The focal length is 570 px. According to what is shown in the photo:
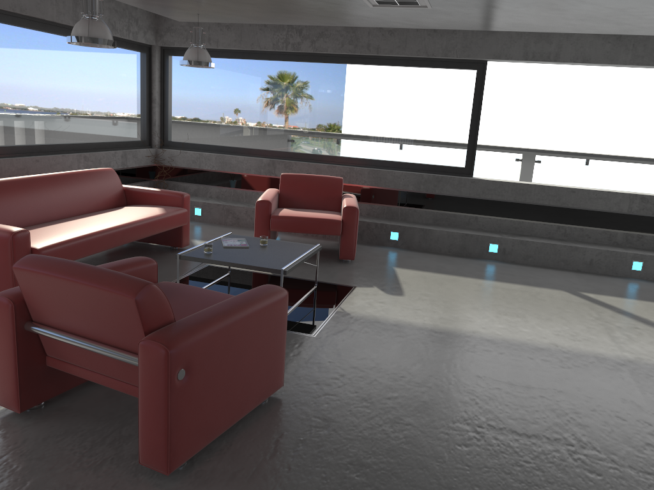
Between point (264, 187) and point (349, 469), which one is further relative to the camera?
point (264, 187)

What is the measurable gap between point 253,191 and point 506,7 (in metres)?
4.53

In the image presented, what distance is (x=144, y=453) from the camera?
2.55m

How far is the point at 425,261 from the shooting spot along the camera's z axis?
22.4 feet

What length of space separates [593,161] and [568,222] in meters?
2.60

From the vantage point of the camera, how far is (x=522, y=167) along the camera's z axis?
9446mm

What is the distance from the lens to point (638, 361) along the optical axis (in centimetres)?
428

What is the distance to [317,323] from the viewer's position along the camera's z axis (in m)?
4.58

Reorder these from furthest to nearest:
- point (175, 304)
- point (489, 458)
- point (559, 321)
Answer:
point (559, 321), point (175, 304), point (489, 458)

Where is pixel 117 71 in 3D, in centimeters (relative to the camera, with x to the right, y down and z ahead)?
(-286, -237, 776)

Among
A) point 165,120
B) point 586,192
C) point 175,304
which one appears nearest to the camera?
point 175,304

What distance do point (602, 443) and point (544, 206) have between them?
182 inches

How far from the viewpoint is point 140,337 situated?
253 cm

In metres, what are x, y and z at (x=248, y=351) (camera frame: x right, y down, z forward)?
(-0.41, 0.56, 2.94)

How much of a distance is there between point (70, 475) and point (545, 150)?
853cm

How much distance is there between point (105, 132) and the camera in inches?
302

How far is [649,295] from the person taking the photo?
20.0ft

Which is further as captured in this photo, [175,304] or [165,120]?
[165,120]

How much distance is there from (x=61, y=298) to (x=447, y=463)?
2039 mm

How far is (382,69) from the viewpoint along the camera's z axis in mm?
7654

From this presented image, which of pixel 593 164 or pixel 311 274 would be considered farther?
pixel 593 164

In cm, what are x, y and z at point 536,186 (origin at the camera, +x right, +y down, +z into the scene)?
(268, -75, 723)

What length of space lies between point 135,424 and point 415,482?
1466mm
